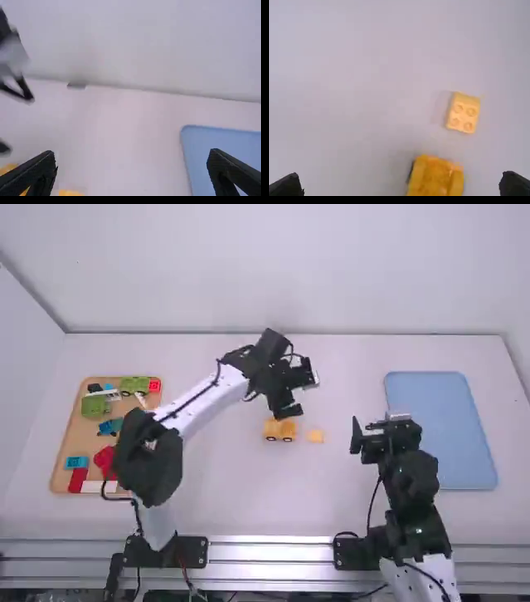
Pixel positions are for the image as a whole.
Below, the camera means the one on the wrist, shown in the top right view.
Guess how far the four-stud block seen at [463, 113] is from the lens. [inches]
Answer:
8.7 in
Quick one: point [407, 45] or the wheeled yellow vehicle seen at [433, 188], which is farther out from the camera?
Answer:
point [407, 45]
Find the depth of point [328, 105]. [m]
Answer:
0.250 m
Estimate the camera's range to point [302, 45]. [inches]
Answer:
10.5 in
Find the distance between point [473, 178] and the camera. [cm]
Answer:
22.7 cm
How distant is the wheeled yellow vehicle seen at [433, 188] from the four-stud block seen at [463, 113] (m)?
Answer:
0.085 m
